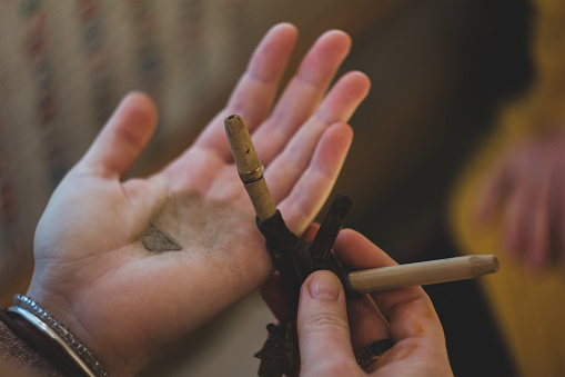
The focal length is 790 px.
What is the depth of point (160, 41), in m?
0.498
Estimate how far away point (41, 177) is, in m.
0.456
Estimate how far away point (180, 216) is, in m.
0.392
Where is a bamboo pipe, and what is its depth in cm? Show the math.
Location: (355, 277)
Edge pixels: (226, 135), (491, 273)
Apparent span = sqrt((491 - 226)**2 + (273 - 135)**2) = 299 px
Real span ~ 12.5 cm
Distance = focal length * real span / apparent span = 790 * 12.5 / 299 = 33.0 cm
